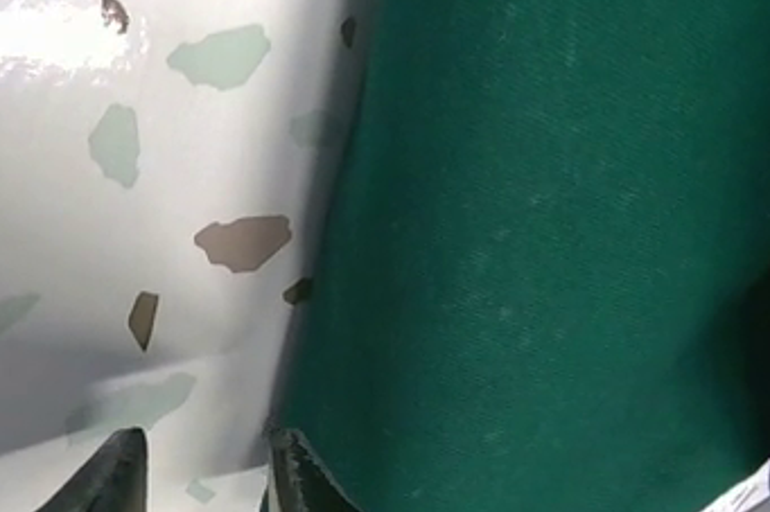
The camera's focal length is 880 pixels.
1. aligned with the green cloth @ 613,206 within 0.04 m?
No
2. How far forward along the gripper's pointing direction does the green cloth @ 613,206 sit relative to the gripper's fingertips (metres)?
0.018 m
